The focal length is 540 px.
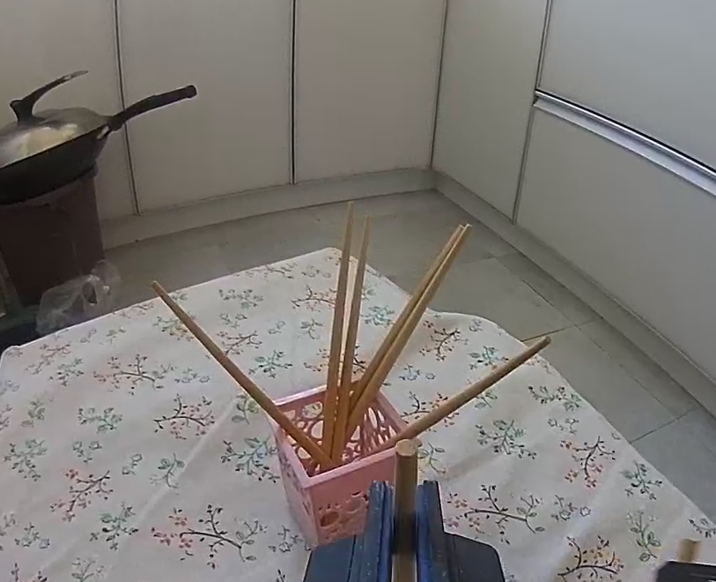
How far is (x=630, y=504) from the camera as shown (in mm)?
376

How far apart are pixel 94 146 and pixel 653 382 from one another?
44.08 inches

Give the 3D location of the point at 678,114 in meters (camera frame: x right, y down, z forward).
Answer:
(0.507, -0.306, 0.740)

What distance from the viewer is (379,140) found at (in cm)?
142.0

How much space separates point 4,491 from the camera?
0.377 meters

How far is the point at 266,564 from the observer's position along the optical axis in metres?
0.343

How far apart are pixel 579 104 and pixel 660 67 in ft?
0.706

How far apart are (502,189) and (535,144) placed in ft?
0.565

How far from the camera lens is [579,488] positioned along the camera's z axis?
0.398m

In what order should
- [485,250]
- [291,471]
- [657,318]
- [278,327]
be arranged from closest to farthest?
[291,471] < [278,327] < [657,318] < [485,250]

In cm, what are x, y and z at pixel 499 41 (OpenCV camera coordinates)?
(30.6, -57.7, 111.8)

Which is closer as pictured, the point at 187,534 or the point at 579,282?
the point at 187,534

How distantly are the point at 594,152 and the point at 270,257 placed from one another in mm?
736

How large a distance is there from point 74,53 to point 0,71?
0.173 meters

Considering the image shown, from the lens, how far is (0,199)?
818 millimetres

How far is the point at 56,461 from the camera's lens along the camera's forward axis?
409 millimetres

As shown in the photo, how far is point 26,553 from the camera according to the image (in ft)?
1.088

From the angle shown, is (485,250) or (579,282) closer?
(579,282)

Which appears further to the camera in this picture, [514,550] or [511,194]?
[511,194]

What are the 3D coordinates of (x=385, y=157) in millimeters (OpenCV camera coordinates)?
(70, -367, 1459)

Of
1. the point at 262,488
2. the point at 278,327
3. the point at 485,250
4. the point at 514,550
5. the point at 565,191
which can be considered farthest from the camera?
the point at 485,250

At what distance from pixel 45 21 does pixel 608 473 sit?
1.258 m

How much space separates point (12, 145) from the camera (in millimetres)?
795
